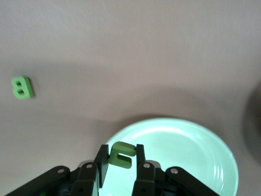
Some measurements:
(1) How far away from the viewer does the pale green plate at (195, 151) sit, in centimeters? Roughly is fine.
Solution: About 23 centimeters
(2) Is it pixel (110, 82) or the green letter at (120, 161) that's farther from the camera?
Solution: Pixel (110, 82)
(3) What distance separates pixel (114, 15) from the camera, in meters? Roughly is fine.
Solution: About 0.19 meters
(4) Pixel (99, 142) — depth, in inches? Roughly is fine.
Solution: About 10 inches
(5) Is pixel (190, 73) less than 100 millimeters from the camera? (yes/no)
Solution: No
